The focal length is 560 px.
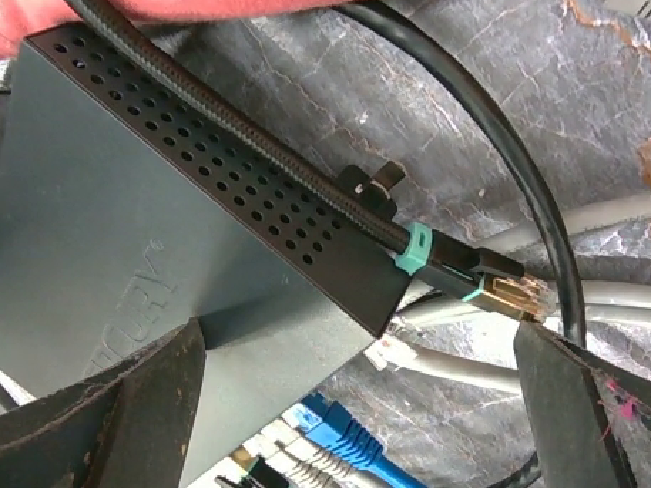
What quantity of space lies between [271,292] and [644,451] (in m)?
0.085

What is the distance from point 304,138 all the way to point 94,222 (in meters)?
0.062

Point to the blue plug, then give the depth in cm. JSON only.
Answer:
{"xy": [338, 437], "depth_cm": 17.6}

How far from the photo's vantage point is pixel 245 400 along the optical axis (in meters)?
0.162

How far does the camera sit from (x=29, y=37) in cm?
12.5

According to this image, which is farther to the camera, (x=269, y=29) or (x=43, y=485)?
(x=269, y=29)

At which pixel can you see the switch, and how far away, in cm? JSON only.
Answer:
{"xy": [158, 272], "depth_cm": 14.9}

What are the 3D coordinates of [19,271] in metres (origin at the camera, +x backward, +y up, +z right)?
(-0.175, -0.008, -0.093)

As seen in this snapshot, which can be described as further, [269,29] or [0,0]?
[269,29]

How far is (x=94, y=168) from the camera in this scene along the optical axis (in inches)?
5.43

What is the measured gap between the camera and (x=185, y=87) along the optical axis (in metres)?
0.128

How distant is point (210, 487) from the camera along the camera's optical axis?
0.267m

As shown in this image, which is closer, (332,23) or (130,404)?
(130,404)

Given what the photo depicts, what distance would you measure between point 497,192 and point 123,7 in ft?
0.339

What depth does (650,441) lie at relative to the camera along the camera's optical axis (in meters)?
0.076

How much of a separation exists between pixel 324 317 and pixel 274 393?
3.6 centimetres

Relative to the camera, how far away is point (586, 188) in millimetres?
146

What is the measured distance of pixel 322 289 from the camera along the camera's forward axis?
0.421 ft

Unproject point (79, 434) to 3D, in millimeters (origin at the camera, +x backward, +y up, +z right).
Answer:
(-87, -29, -37)
